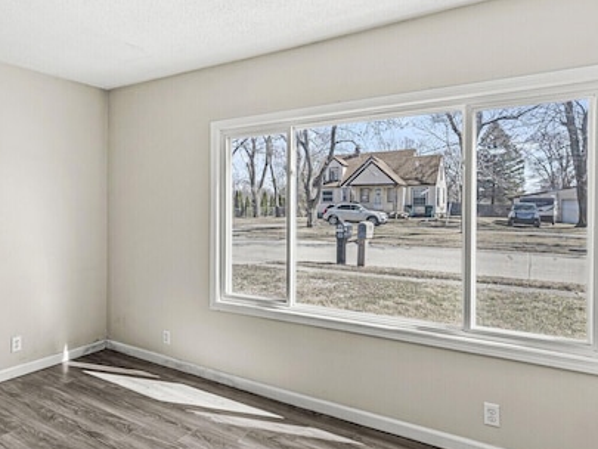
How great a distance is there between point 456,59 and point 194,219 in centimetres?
228

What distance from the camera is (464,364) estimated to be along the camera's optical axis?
2.89 metres

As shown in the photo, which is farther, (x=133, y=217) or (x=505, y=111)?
(x=133, y=217)

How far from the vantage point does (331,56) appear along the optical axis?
10.6 feet

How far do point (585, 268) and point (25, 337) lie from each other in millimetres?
3941

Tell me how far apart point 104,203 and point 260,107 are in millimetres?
1945

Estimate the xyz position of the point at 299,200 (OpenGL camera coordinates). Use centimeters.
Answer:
(-2, 19, -355)

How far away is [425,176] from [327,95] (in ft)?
2.82

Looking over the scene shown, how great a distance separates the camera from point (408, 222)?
3.16 meters

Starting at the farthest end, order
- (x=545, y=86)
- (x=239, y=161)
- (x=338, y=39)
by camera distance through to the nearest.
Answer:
(x=239, y=161), (x=338, y=39), (x=545, y=86)

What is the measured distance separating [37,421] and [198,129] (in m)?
2.43

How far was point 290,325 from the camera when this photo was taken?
3.46 metres

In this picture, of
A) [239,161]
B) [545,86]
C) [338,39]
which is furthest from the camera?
[239,161]

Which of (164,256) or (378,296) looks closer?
(378,296)

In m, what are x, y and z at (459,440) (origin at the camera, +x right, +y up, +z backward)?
(0.89, -1.22, -2.90)

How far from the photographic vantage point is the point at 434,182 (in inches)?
120

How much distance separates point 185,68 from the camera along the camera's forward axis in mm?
3762

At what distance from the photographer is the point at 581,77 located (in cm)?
254

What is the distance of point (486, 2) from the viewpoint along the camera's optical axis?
2.74 m

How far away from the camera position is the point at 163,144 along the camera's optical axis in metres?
4.01

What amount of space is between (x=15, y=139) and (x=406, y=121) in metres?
3.03

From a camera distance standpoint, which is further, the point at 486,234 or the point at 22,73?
the point at 22,73

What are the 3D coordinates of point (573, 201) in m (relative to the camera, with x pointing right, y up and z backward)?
(1.41, 0.13, -2.69)
